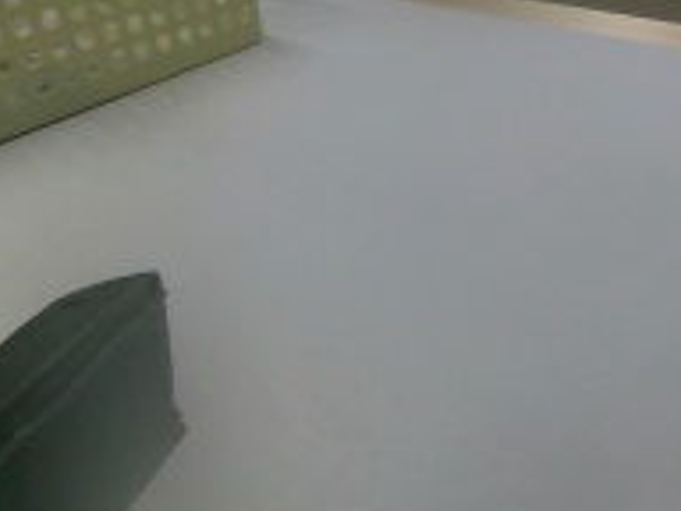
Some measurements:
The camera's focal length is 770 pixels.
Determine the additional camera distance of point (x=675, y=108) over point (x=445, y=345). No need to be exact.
Approximately 115 millimeters.

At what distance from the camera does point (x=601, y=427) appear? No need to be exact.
Approximately 209 millimeters.

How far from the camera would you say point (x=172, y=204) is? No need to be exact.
Approximately 346 millimeters.

